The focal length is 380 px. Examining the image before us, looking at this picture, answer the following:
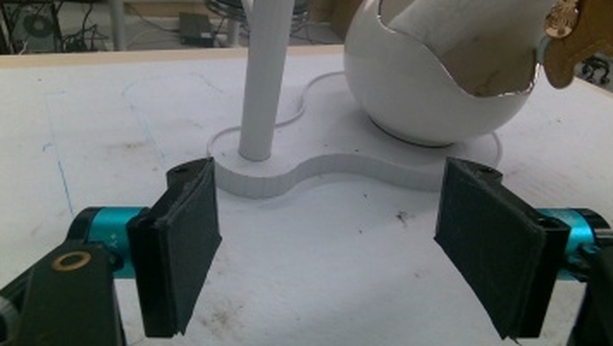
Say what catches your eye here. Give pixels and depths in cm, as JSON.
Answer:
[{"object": "white bowl", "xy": [412, 85], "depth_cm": 23.6}]

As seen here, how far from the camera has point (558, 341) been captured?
18.3 cm

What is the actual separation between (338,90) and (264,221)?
176mm

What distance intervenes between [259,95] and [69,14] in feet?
7.335

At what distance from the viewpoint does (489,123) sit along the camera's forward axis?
25.1 centimetres

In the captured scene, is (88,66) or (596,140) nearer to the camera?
(88,66)

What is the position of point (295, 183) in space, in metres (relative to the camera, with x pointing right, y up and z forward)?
(-0.007, -0.007, 0.239)

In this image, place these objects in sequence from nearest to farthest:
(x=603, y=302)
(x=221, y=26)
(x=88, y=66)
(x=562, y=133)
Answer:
(x=603, y=302) < (x=88, y=66) < (x=562, y=133) < (x=221, y=26)

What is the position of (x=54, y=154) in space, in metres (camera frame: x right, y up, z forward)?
(-0.150, 0.011, 0.218)

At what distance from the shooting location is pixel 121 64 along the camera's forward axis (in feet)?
1.076

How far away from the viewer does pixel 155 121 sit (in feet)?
0.873

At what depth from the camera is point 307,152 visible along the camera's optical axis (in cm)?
24.9

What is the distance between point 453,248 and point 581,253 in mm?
30

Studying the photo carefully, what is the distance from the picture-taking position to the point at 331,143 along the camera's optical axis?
0.864ft

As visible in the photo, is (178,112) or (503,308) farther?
(178,112)

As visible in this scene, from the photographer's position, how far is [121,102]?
0.278 metres

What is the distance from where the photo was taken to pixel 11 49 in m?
1.242

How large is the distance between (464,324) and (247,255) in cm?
11.0
